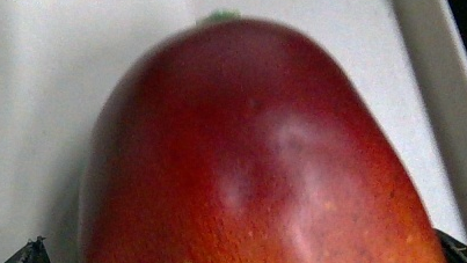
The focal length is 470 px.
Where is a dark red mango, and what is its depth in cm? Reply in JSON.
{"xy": [274, 236], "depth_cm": 6.5}
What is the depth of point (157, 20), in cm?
13.3
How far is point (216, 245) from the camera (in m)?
0.066
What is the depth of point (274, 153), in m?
0.070
